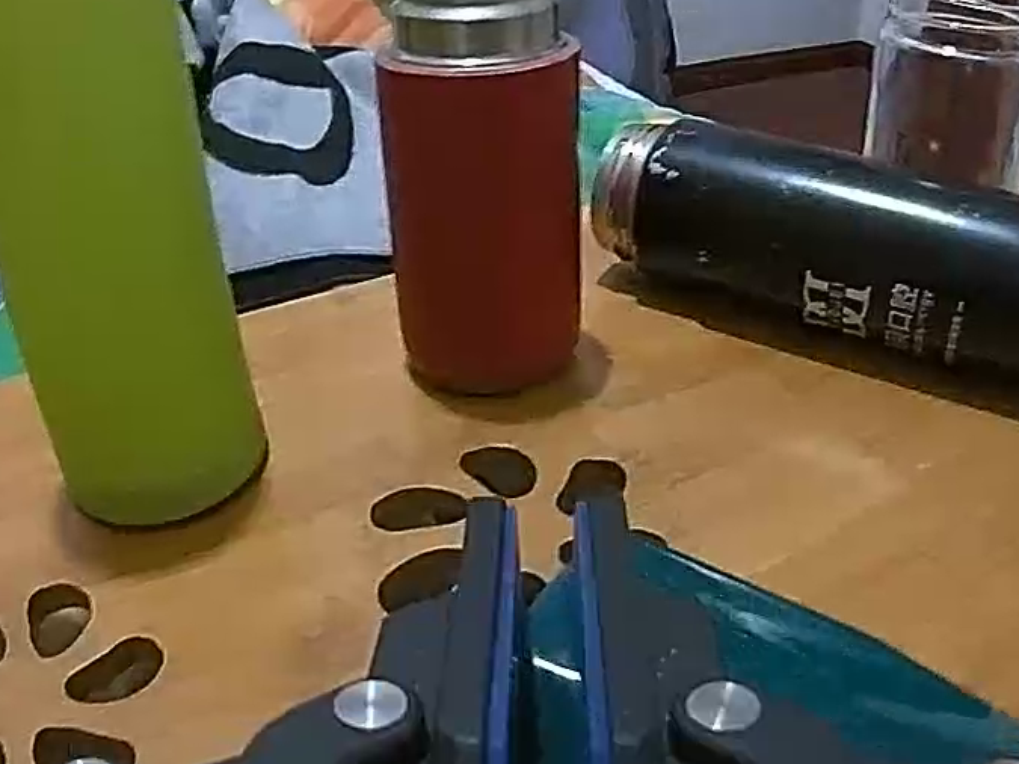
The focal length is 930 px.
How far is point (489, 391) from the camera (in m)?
0.301
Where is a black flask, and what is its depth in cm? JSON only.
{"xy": [900, 260], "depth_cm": 28.9}
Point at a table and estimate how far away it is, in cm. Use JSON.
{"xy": [853, 491], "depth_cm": 25.6}
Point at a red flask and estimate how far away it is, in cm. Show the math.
Pixel: (485, 195)
Endpoints: (384, 187), (581, 169)
Span in the image = sqrt((581 - 384)**2 + (187 - 169)**2) = 198 px
Real span ~ 5.9 cm
Depth = focal length * real span / span in the image = 930 * 5.9 / 198 = 27.7 cm
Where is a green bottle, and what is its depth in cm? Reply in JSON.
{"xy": [89, 207], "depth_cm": 20.2}
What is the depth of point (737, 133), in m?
0.333
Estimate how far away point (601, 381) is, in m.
0.308
